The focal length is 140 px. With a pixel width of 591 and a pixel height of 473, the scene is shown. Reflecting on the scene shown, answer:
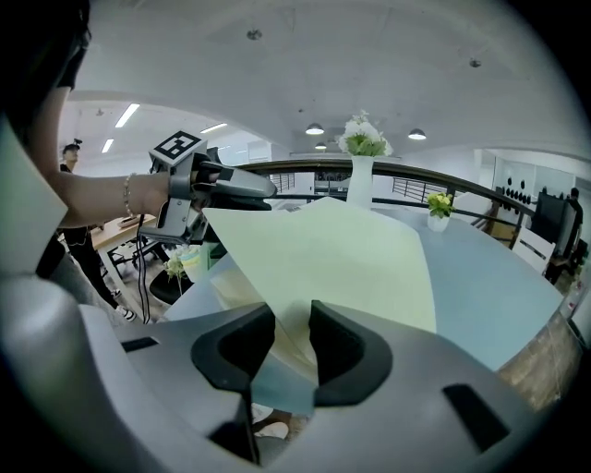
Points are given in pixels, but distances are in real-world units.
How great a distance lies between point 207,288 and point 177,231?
0.448 ft

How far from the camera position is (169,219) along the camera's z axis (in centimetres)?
12.7

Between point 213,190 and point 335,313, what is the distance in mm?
184

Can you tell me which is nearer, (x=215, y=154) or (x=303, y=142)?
(x=215, y=154)

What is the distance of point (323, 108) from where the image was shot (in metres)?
3.212

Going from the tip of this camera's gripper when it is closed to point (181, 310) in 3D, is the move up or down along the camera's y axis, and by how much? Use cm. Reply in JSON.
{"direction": "down", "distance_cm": 7.1}

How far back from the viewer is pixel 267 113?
10.211 feet

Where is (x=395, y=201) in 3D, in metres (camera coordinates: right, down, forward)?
(0.667, -0.208, 0.800)

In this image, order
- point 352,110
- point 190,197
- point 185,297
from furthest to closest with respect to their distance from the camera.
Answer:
1. point 352,110
2. point 185,297
3. point 190,197

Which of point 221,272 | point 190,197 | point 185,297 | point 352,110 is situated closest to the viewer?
point 190,197

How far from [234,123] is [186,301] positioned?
3.812 m

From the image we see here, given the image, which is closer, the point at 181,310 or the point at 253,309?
the point at 253,309

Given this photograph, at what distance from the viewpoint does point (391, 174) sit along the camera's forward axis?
0.709 meters

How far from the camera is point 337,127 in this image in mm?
4152

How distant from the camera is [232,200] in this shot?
183mm

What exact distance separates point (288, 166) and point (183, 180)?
790mm

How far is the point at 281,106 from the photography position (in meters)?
3.116

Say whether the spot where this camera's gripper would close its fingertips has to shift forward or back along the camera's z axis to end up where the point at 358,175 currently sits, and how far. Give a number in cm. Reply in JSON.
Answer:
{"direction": "forward", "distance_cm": 32.0}

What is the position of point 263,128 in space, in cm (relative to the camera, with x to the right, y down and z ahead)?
(-94.6, -309.1, 351.5)

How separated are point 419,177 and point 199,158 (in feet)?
3.534

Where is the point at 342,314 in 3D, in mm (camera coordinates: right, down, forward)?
(29, 51, 77)

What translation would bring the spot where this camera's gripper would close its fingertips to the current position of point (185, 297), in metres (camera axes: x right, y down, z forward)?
(-0.185, 0.060, 0.085)

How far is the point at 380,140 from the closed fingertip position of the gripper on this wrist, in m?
0.482

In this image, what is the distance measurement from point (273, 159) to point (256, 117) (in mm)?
2121

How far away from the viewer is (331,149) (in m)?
5.461

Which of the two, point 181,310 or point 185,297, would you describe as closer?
point 181,310

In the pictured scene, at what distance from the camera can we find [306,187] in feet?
18.882
